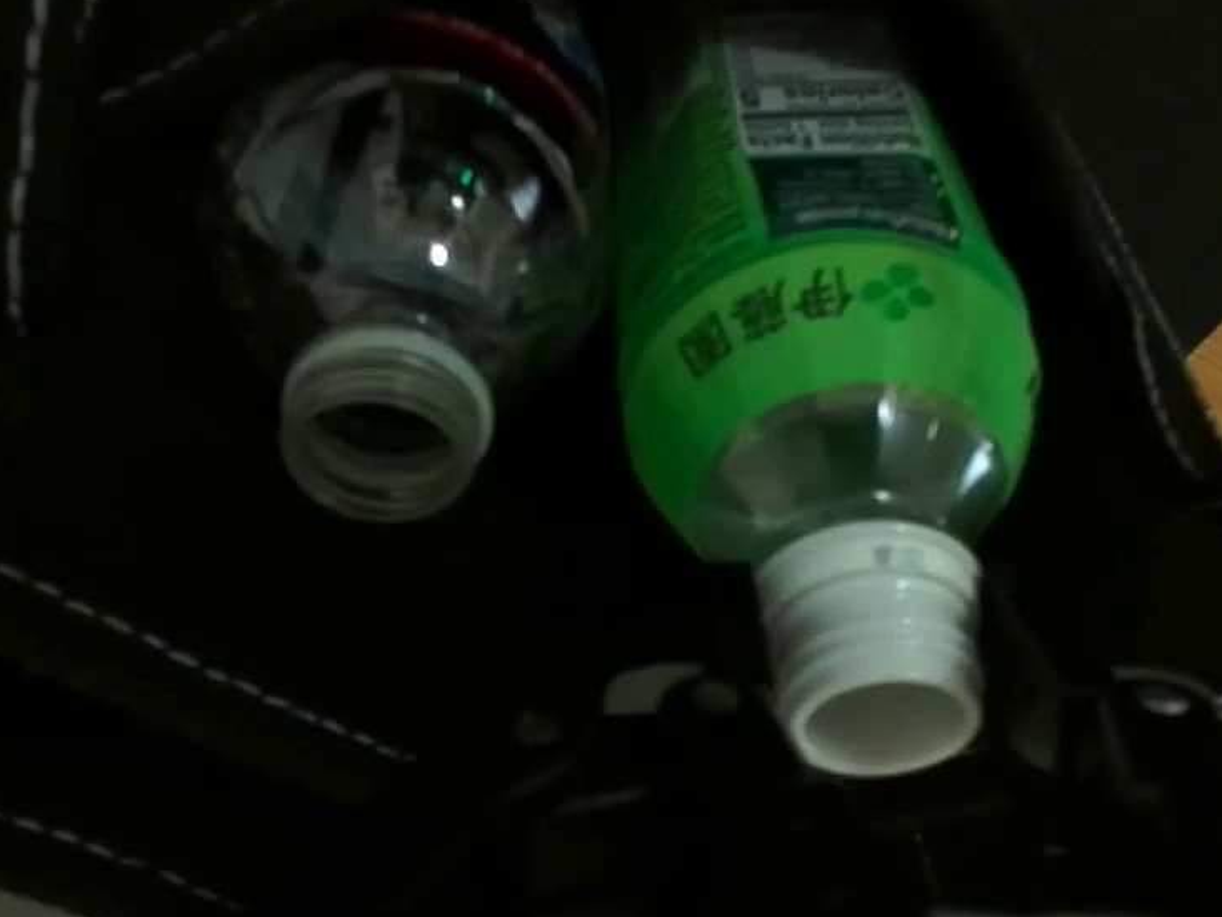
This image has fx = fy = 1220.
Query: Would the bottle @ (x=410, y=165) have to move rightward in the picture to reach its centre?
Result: yes
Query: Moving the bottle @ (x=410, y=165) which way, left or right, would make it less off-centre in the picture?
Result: right
